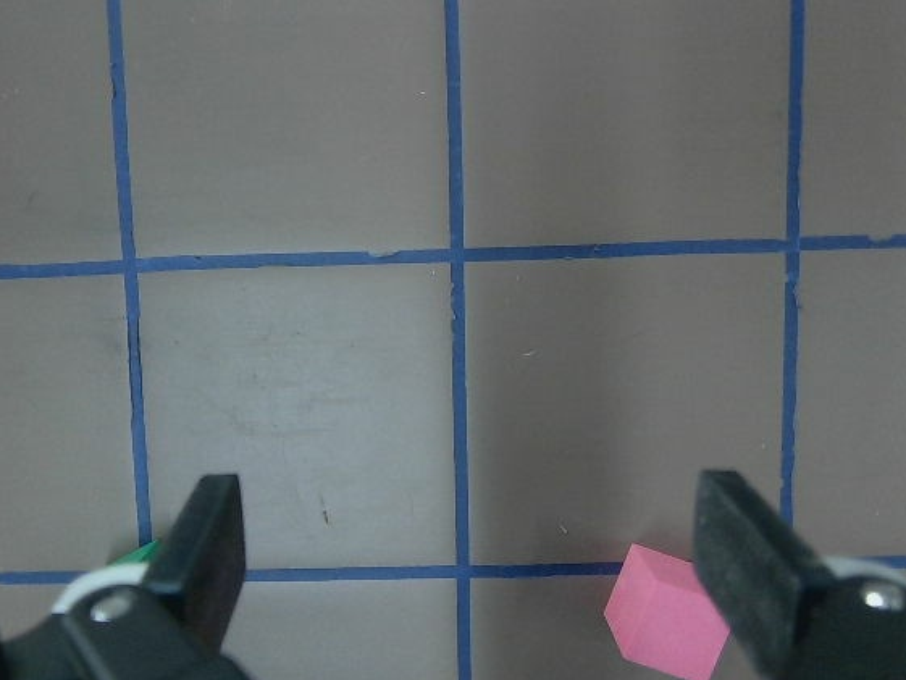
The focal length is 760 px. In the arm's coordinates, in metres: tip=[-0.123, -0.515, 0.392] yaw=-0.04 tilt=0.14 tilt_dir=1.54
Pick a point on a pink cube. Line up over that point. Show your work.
Pink cube: at (667, 627)
Going straight down, the gripper lands at: (443, 322)
Offset right in the image ≈ 0.146 m
Offset up in the image ≈ -0.201 m
Image right, in the arm's axes = (cos(yaw), sin(yaw)) = (cos(-0.04), sin(-0.04)) = (0.999, -0.040)
Image up, in the arm's axes = (-sin(yaw), cos(yaw)) = (0.040, 0.999)
Move = offset right * image right + offset up * image up = 0.146 * (0.999, -0.040) + (-0.201) * (0.040, 0.999) = (0.138, -0.207) m
Goal = tip + move = (-0.123, -0.515) + (0.138, -0.207) = (0.015, -0.722) m
Distance to move = sqrt(0.138^2 + (-0.207)^2) = 0.249 m
Already lined up (within 0.02 m)? 0.249 >= 0.02, so no
